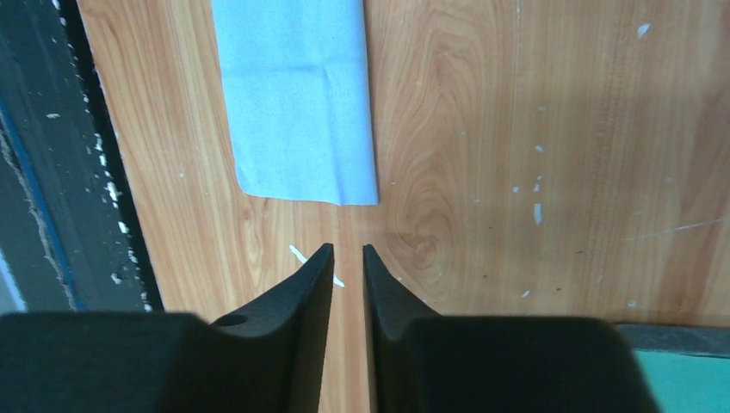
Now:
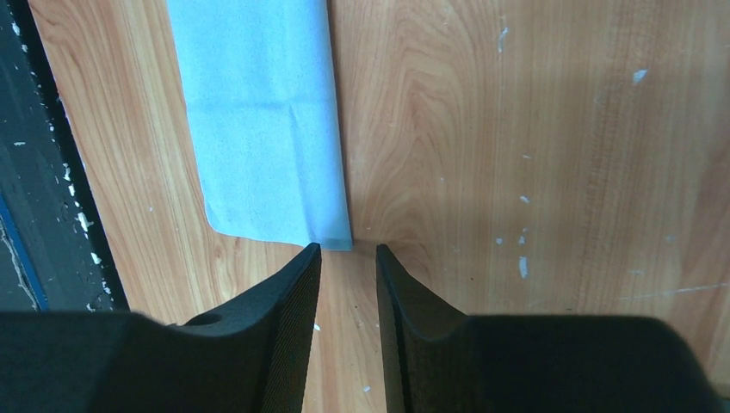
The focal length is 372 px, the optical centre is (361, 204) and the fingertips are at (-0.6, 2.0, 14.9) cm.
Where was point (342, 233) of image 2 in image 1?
[369, 189]
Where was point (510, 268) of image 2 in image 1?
[526, 215]
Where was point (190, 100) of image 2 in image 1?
[226, 65]
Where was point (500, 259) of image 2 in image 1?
[516, 207]
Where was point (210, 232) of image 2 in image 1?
[239, 195]
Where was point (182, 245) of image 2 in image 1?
[210, 209]
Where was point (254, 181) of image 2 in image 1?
[285, 141]
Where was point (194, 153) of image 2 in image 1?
[227, 117]
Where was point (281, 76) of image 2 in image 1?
[316, 39]
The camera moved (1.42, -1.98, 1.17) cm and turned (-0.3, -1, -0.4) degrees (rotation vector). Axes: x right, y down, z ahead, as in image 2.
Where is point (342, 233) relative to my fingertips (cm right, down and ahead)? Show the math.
In image 1: (369, 189)
Lens distortion: small
With the camera's turn undone = (369, 189) rotated by (0.3, 1, 0.4) degrees = (376, 187)
Parallax in y = 187 - 233 = -46 px
Pixels from centre = 187 - 204 = -17 px
Depth = (focal length × move down - pixels from centre × move ahead) / parallax = (372 × (-1.98) - (-17) × 1.17) / (-46) = (-736.56 - (-19.89)) / (-46) = -716.67 / (-46) = 15.6 cm
Right of the camera = (x - centre x) × depth / focal length = (342 - 361) × 15.6 / 372 = -0.8 cm
Down from the camera = (y - centre y) × depth / focal length = (233 - 204) × 15.6 / 372 = 1.2 cm
Offset = (right, down, depth) - fingertips = (-0.8, 1.2, 15.6) - (-0.6, 2.0, 14.9) = (-0.2, -0.8, 0.7) cm
Would the fingertips close on that exact spot? maybe
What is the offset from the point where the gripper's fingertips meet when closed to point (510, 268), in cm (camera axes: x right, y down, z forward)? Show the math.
In image 1: (526, 215)
Lens distortion: small
With the camera's turn undone = (526, 215) rotated by (0.3, 1, 0.4) degrees = (534, 214)
Parallax in y = 214 - 268 = -54 px
Pixels from centre = 214 - 204 = 10 px
Depth = (focal length × move down - pixels from centre × move ahead) / parallax = (372 × (-1.98) - 10 × 1.17) / (-54) = (-736.56 - 11.7) / (-54) = -748.26 / (-54) = 13.9 cm
Right of the camera = (x - centre x) × depth / focal length = (510 - 361) × 13.9 / 372 = 5.6 cm
Down from the camera = (y - centre y) × depth / focal length = (268 - 204) × 13.9 / 372 = 2.4 cm
Offset = (right, down, depth) - fingertips = (5.6, 2.4, 13.9) - (-0.6, 2.0, 14.9) = (6.2, 0.4, -1.0) cm
Would the fingertips close on that exact spot? no
